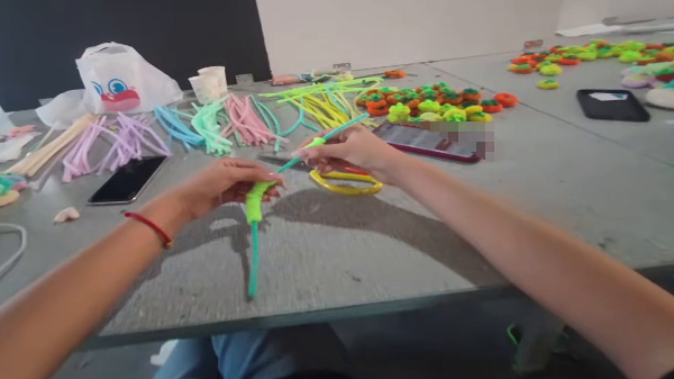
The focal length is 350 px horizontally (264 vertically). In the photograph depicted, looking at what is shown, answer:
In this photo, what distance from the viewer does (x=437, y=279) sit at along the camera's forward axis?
1.207 ft

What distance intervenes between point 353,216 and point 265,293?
14.5cm

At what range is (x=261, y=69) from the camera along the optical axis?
3.112 feet

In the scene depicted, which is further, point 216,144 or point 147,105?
point 147,105

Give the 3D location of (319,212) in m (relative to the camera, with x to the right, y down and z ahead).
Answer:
(-0.024, 0.034, 0.448)

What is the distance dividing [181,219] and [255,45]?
0.744 m

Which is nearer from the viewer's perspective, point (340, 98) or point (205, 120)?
point (205, 120)

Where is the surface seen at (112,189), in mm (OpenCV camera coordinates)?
(-343, 5, 514)

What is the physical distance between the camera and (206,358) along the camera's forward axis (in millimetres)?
526

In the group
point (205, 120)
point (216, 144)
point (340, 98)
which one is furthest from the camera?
point (340, 98)

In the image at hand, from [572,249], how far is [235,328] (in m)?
0.285

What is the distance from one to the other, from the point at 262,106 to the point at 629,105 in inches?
26.01

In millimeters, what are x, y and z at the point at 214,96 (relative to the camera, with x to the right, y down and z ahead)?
(-306, -297, 810)

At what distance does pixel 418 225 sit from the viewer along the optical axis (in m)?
0.424

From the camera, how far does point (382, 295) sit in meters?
0.355

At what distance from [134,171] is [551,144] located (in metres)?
0.649

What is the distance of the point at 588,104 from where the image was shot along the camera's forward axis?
674mm

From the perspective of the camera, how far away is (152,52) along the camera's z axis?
80.4cm

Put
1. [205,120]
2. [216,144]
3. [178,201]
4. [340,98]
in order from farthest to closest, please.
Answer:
[340,98]
[205,120]
[216,144]
[178,201]

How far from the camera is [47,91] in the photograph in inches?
33.82

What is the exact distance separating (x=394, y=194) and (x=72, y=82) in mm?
973

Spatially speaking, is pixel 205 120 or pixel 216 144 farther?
pixel 205 120

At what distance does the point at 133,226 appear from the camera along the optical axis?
1.073 feet
